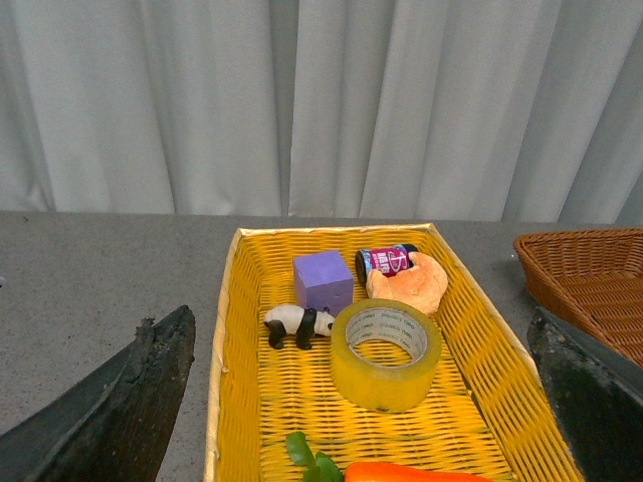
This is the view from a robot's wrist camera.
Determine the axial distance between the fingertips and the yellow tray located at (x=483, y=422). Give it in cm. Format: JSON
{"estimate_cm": 16.4}

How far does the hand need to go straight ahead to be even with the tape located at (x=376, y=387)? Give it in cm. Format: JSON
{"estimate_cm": 17.2}

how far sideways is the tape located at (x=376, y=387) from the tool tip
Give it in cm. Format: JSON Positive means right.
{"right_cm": 4.0}

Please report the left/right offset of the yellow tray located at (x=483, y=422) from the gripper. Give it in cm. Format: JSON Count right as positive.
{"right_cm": 14.4}

